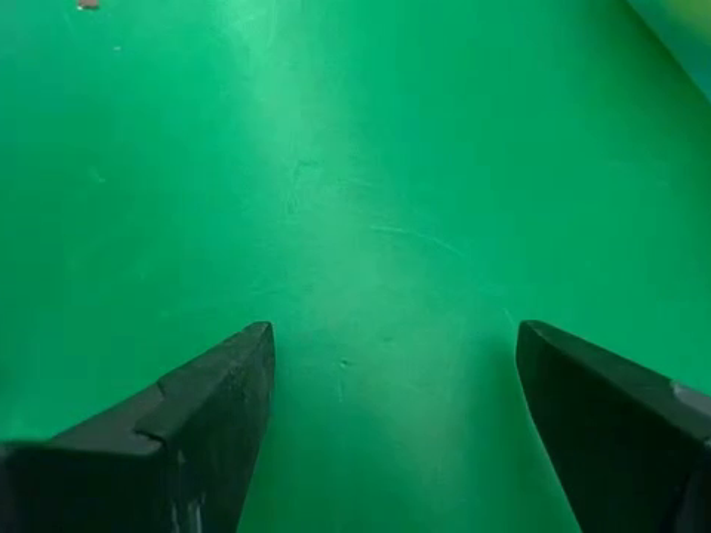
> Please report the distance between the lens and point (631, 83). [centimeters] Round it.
16cm
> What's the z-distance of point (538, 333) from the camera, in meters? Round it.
0.10m
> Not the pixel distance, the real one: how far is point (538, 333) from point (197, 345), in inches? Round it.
3in
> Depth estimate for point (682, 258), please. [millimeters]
140mm
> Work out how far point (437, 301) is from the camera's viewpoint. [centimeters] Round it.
13cm
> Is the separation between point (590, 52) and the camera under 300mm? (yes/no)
yes
